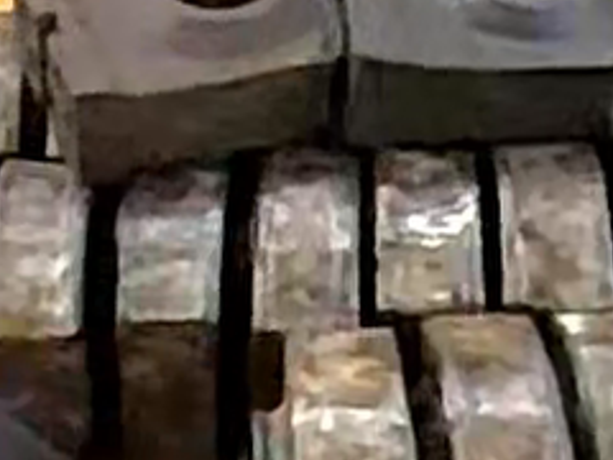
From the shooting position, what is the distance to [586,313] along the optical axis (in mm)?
1029

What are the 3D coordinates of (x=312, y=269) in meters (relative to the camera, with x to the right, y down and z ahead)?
(0.003, 0.024, 1.059)

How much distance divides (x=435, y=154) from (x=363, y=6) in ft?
0.340

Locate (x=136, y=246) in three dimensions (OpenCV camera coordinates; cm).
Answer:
(-10.4, 1.0, 106.8)

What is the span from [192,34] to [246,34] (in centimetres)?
3.3

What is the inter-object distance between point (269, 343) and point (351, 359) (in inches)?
2.04

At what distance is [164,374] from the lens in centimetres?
106.9

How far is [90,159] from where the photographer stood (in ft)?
3.566

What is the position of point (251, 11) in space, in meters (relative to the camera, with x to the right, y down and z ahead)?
(-0.035, -0.136, 1.093)

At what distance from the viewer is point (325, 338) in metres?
0.991

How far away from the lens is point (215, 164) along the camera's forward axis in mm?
1102

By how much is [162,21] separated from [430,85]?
170mm

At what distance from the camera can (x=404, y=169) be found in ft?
3.617

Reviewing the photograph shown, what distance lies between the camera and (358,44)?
1.089 m

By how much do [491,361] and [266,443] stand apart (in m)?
0.133

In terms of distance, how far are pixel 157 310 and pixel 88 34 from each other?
0.606 feet

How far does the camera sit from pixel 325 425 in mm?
946

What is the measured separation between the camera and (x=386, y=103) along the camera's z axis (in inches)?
43.30
